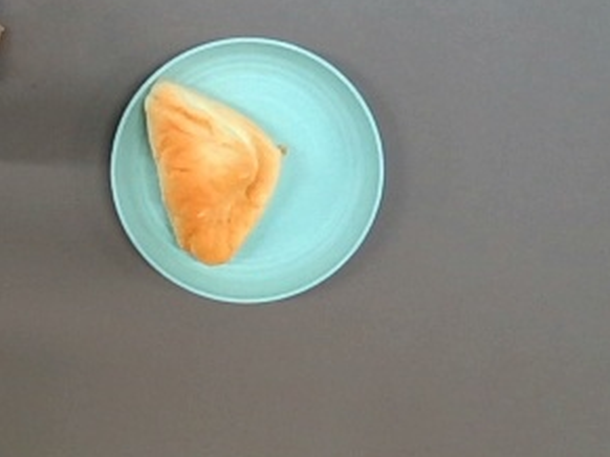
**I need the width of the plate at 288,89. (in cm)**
20.0 centimeters.

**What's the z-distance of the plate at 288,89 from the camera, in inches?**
23.2 inches.

